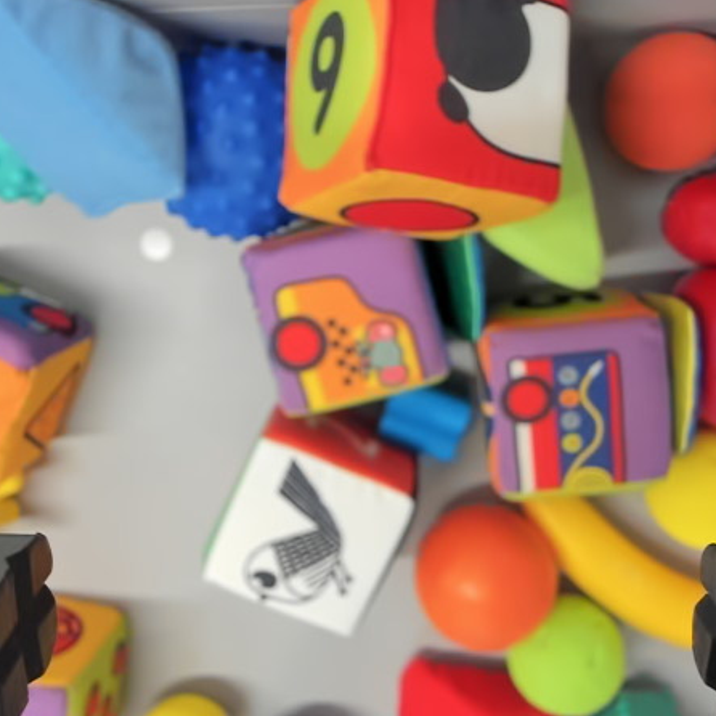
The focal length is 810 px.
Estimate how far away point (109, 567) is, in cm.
47.0
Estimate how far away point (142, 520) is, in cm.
46.3
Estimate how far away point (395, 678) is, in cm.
47.8
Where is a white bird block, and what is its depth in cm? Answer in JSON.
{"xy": [317, 538], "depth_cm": 37.7}
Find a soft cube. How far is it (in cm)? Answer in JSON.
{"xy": [416, 95], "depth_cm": 25.5}
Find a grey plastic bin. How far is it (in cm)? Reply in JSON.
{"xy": [183, 394], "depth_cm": 44.5}
